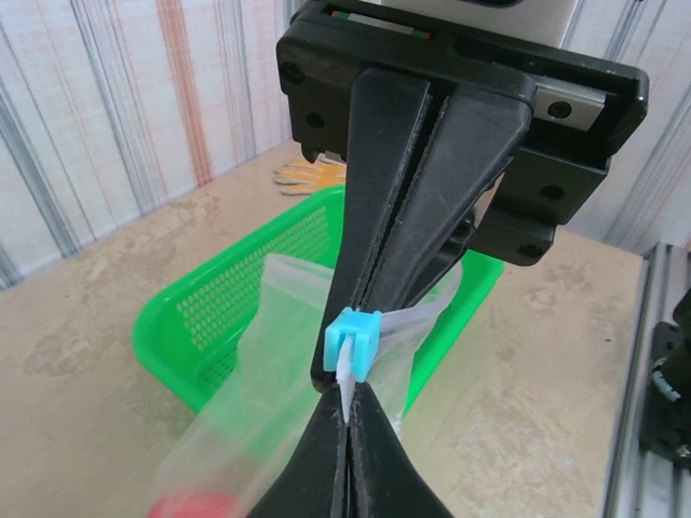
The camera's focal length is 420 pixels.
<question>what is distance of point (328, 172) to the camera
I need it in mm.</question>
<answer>813</answer>
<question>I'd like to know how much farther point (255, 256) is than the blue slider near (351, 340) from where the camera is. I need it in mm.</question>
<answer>416</answer>
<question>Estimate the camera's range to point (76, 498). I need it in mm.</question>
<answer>365</answer>
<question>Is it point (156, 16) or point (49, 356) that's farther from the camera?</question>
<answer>point (156, 16)</answer>
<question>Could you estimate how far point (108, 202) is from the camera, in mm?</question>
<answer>660</answer>
